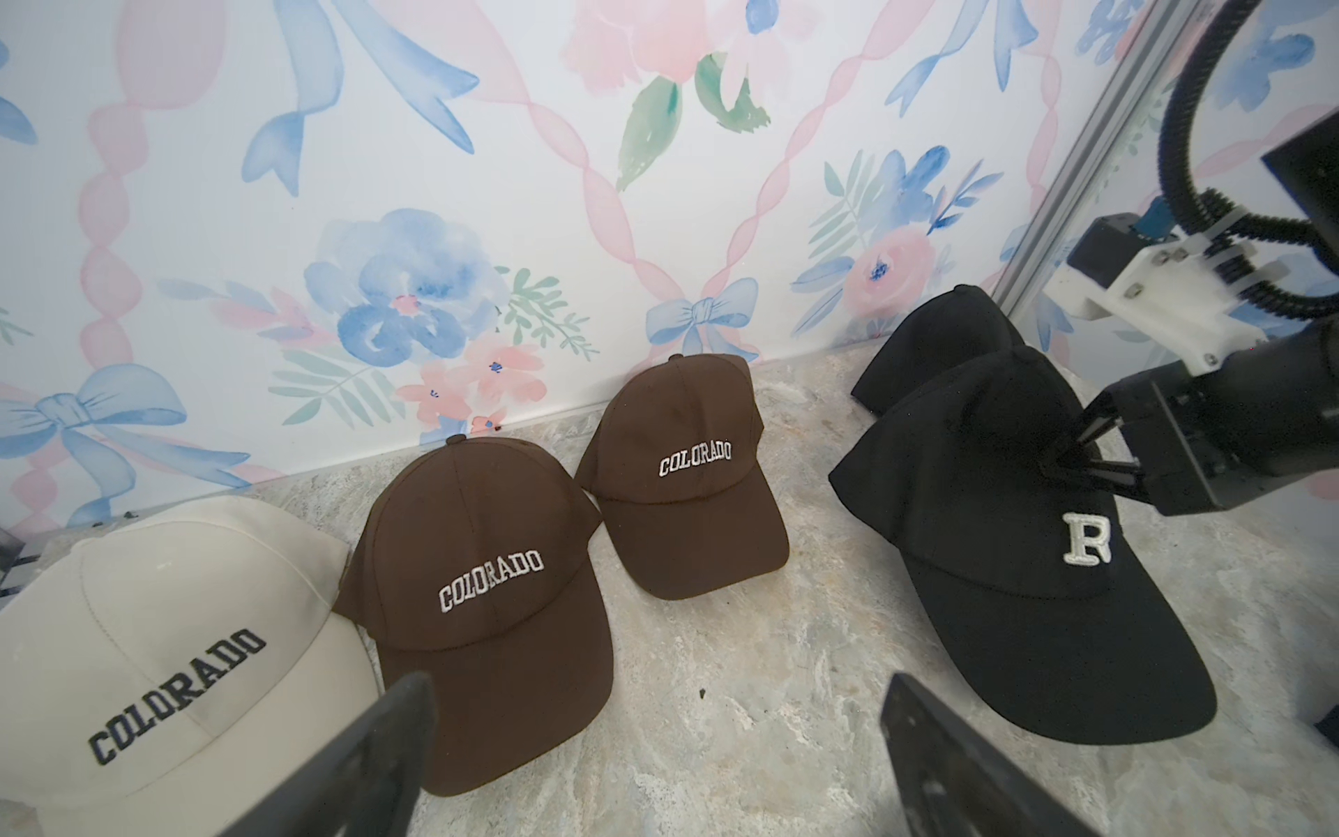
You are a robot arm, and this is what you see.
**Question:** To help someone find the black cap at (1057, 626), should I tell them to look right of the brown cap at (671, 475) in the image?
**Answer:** yes

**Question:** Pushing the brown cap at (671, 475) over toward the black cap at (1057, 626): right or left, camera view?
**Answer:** right

